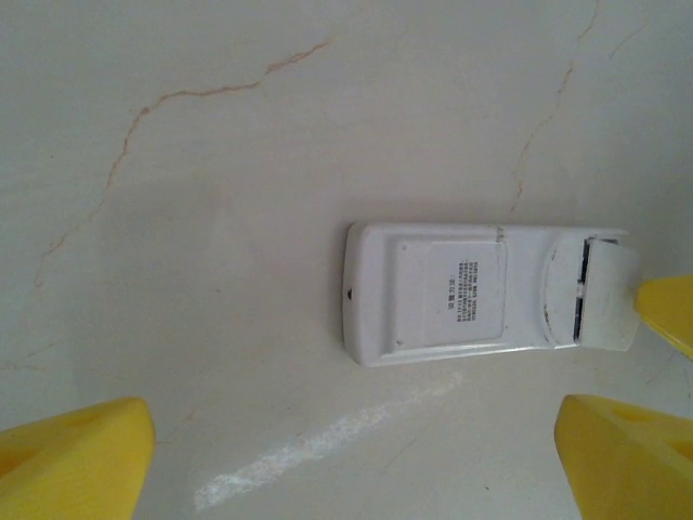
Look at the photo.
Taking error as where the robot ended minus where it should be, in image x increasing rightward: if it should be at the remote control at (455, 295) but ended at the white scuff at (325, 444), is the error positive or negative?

negative

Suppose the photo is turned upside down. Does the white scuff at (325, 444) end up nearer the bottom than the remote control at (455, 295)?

no

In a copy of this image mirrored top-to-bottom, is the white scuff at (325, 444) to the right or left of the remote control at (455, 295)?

left

